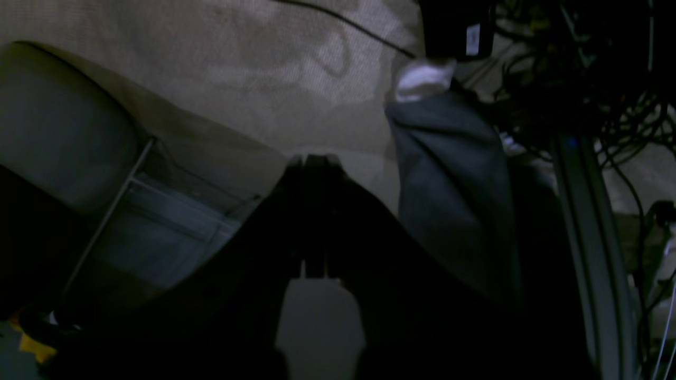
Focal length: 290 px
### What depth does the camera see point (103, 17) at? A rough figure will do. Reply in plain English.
From the lens, point (103, 17) is about 62 cm away.

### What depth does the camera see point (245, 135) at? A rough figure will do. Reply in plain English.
From the lens, point (245, 135) is about 85 cm away.

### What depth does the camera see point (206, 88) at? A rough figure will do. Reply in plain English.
From the lens, point (206, 88) is about 73 cm away.

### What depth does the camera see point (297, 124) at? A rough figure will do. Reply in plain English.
From the lens, point (297, 124) is about 76 cm away.

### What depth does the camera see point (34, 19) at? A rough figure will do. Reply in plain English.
From the lens, point (34, 19) is about 65 cm away.

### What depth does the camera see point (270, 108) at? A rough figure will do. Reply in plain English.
From the lens, point (270, 108) is about 74 cm away.

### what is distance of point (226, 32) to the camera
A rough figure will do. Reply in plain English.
Point (226, 32) sits 59 cm from the camera.

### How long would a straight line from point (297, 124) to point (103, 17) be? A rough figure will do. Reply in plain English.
As the crow flies, point (297, 124) to point (103, 17) is 47 cm.

